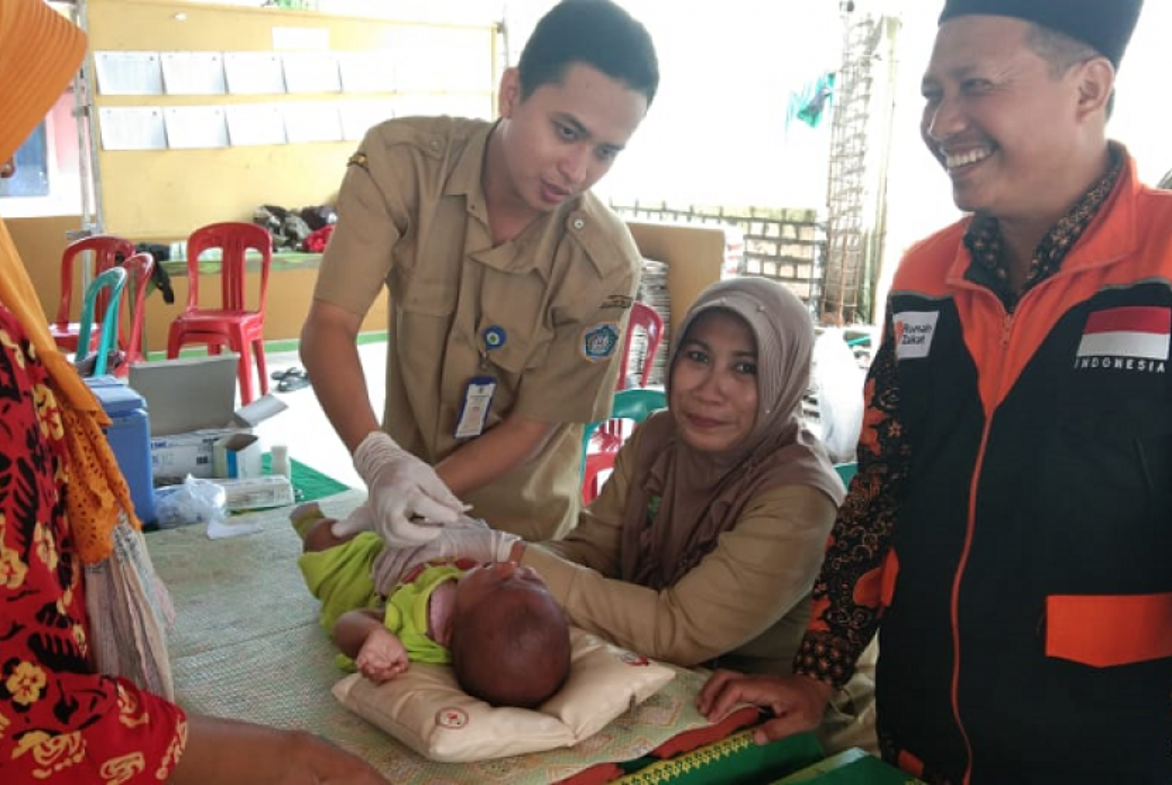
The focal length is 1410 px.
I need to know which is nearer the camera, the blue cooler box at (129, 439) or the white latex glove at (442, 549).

white latex glove

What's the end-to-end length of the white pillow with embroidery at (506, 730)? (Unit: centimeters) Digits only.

38

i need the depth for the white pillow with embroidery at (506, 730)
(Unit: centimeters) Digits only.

160

